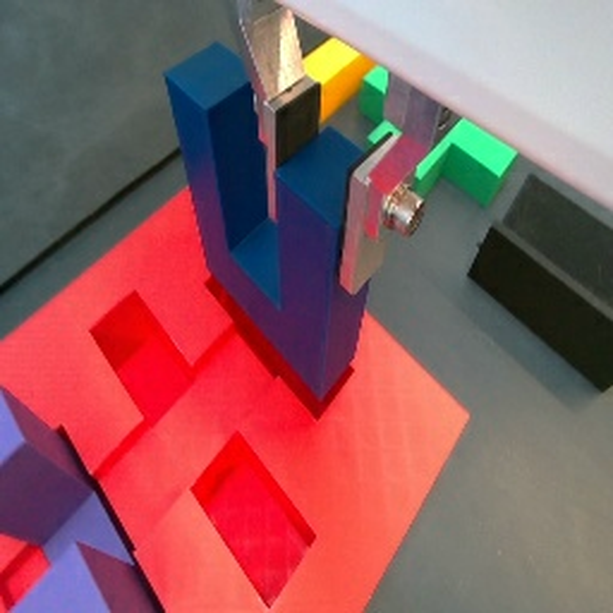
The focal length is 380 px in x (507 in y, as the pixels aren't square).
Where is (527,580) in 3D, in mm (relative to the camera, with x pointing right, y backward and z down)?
(141, -230, 126)

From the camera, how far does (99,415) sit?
21.3 cm

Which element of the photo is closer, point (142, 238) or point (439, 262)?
point (142, 238)

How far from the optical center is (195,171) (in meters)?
0.188

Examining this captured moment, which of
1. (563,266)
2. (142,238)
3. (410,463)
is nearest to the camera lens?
(410,463)

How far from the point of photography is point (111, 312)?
24.3 cm

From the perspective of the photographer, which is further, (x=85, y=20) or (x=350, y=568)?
(x=85, y=20)

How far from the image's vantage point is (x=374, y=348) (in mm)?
234

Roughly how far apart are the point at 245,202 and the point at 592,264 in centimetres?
29.7

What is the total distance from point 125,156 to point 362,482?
12.01 inches

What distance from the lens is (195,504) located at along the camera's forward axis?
7.66 inches

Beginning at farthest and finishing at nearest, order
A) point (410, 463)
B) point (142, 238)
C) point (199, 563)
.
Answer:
point (142, 238) → point (410, 463) → point (199, 563)

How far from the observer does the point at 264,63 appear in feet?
0.407

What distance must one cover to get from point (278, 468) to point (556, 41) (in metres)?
0.183

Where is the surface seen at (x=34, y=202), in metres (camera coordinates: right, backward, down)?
(-0.224, -0.314, -0.068)

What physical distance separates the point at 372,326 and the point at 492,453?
11.4 centimetres

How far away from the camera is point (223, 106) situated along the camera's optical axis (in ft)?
0.522

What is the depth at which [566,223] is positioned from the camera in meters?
0.318

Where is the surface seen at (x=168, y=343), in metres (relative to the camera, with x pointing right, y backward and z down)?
(-0.086, -0.247, 0.017)

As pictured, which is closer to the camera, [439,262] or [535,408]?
[535,408]

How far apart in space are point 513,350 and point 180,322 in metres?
0.254

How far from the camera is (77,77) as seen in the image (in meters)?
0.324

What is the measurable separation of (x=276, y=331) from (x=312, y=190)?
79mm
